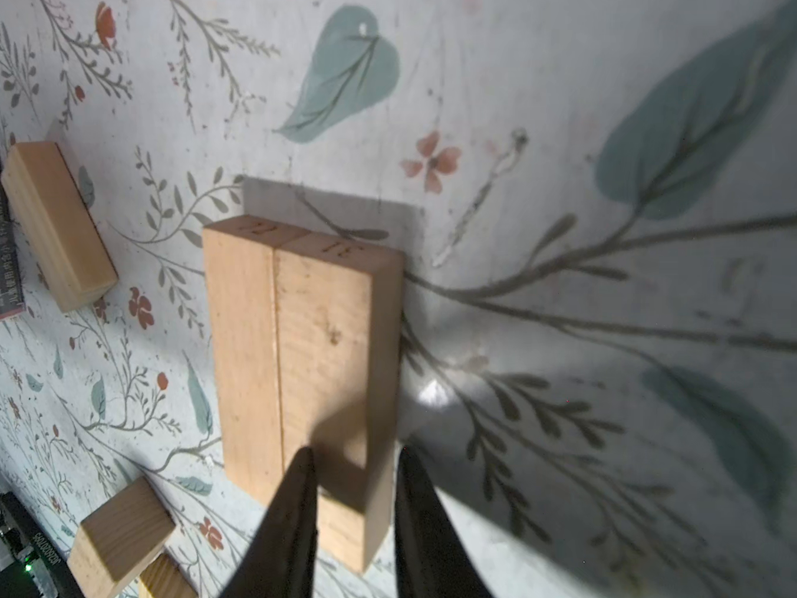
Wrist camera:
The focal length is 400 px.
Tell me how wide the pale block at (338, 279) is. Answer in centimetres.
Somewhere near 2.7 cm.
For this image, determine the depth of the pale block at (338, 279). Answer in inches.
3.1 in.
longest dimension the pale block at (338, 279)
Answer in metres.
close to 0.074 m
